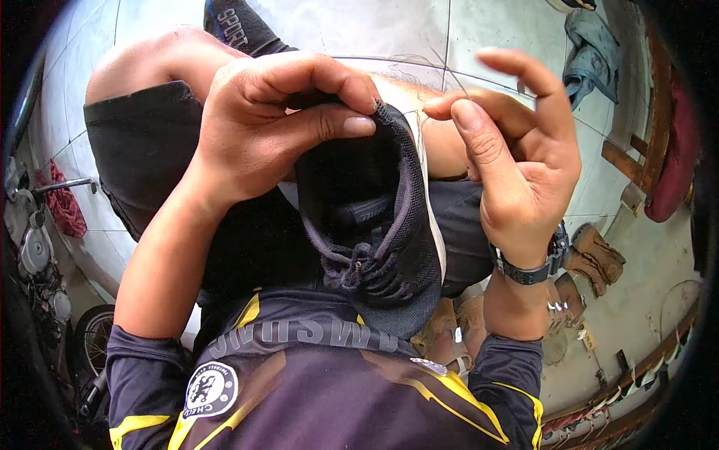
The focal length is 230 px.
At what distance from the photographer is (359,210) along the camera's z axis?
18.4 cm

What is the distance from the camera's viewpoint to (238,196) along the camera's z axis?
0.13 m

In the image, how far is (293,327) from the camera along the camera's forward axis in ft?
0.69

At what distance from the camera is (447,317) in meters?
0.52

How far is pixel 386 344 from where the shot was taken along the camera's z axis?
0.746ft

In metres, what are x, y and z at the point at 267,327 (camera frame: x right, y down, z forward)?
(-0.091, 0.109, 0.203)

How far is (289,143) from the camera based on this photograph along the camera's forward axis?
118 millimetres

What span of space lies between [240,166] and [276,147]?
0.080 ft

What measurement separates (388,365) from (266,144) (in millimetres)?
193

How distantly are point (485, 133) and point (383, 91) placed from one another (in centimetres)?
13.8

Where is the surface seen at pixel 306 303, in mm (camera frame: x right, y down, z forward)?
(-59, 98, 250)

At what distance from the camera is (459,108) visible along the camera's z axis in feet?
0.36

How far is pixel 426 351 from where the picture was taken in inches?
20.66

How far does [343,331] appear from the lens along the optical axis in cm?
22.4

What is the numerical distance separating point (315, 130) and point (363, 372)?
7.22 inches

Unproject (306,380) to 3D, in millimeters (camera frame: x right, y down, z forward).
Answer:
(-40, 126, 144)
